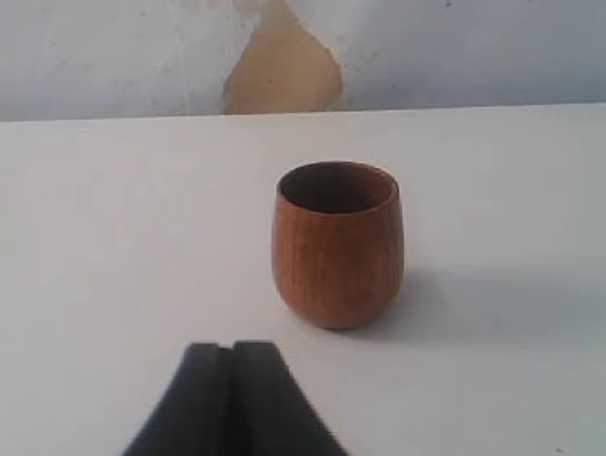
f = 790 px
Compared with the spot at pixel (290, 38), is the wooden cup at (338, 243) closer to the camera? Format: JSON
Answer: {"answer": true}
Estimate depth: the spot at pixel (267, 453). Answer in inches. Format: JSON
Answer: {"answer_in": 3.4}
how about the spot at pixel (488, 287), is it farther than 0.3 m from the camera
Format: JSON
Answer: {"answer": true}
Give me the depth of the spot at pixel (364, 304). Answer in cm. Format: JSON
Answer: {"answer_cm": 43.2}
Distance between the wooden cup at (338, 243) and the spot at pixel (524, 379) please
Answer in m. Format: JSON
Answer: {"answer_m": 0.113}
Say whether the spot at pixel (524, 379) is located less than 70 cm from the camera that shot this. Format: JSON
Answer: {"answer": true}
